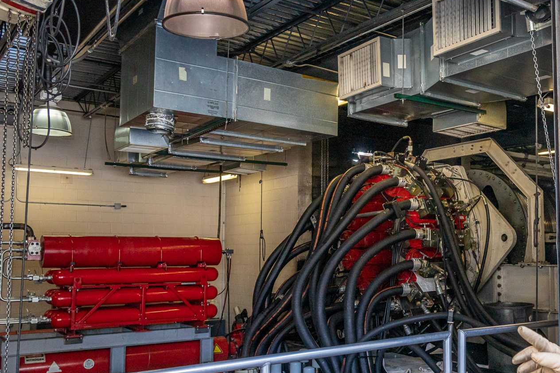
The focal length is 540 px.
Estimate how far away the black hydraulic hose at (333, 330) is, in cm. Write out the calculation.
Endpoints: (336, 312), (336, 345)
True span ≈ 30.1 cm
Apparent span = 345 − 312 = 33 px
Distance from the camera = focal length × true span ÷ apparent span = 540 × 30.1 ÷ 33 = 492.5 cm
